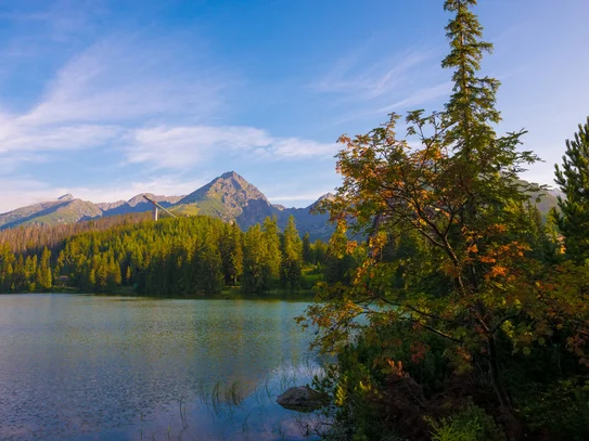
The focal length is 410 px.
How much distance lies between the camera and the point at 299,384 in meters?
23.9

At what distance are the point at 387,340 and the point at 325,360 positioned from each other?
2075 centimetres

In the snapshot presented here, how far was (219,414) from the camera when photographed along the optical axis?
62.7ft

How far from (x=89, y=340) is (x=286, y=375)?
965 inches

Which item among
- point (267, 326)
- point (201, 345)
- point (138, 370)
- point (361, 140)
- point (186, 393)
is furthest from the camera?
point (267, 326)

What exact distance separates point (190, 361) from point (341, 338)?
2296 centimetres

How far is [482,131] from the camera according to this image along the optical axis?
11525 mm

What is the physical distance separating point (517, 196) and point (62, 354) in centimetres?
3549

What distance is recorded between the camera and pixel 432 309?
37.2 ft

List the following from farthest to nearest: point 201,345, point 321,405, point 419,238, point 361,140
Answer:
point 201,345 → point 321,405 → point 419,238 → point 361,140

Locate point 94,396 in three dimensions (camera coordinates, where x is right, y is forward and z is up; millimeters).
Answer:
(-11015, 22198, -9699)

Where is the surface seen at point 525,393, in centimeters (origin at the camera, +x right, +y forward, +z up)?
(674, 1197, -507)

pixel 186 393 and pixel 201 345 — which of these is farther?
pixel 201 345

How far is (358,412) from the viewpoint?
520 inches

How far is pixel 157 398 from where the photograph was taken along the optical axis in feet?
71.0

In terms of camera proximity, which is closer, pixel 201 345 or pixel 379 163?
pixel 379 163

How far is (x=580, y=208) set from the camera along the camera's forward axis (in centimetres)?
2835

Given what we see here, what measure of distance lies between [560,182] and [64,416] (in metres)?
35.6

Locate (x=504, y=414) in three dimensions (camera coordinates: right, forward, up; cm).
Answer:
(534, 1039, -493)

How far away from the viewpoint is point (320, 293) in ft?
36.5

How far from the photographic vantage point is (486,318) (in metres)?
11.3

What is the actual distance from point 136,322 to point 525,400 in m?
51.8
